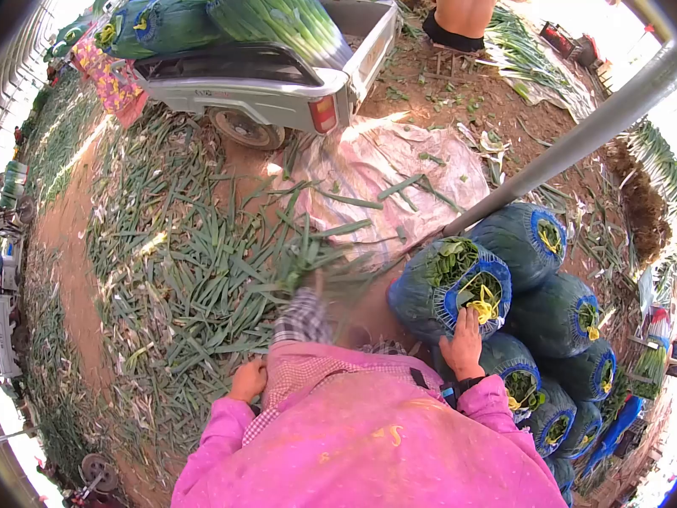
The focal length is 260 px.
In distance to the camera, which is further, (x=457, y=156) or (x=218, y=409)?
(x=457, y=156)

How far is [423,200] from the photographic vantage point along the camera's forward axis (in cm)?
126.8

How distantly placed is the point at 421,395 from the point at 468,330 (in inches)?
9.21

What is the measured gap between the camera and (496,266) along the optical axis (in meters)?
0.567

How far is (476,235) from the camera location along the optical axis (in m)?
0.781

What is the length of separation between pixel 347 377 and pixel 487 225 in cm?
64.0

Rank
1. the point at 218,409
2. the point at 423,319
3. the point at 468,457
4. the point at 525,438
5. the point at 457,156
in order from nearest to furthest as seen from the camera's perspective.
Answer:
the point at 468,457, the point at 525,438, the point at 218,409, the point at 423,319, the point at 457,156

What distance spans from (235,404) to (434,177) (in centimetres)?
131.6

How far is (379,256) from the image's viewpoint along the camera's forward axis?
3.998 ft

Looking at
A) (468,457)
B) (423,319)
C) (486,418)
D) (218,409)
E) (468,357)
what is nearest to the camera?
(468,457)

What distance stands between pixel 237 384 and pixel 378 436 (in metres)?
0.402

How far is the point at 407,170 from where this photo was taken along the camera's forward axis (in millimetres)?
1287

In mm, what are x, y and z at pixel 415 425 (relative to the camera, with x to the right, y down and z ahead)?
(78, 174, 215)

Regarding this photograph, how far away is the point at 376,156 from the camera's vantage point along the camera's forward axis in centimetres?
129.1

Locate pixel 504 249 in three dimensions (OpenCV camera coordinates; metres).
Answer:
(0.458, -0.015, 0.616)

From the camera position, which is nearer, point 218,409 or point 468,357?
point 218,409

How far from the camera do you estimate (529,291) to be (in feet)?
2.246

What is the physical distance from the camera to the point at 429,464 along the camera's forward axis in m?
0.166

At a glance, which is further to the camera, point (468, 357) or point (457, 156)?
point (457, 156)

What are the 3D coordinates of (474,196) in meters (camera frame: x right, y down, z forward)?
(0.734, -0.319, 1.256)

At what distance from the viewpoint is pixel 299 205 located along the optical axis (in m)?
1.284

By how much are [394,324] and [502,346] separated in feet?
2.184

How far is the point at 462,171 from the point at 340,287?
90.7cm
